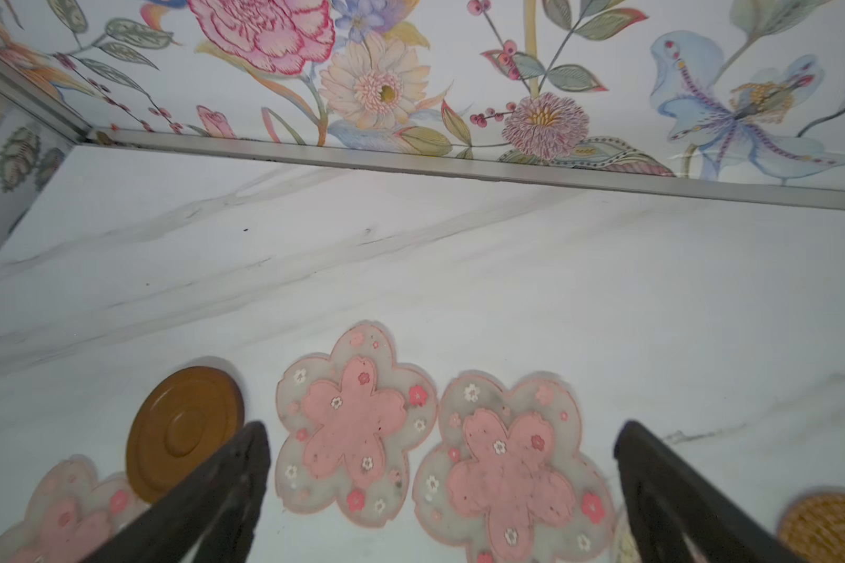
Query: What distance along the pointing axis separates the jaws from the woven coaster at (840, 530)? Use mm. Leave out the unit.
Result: 69
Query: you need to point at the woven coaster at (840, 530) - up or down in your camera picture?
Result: down
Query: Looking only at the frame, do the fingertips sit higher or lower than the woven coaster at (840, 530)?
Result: higher
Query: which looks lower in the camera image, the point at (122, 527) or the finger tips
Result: the point at (122, 527)
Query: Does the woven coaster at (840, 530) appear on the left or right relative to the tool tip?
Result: right
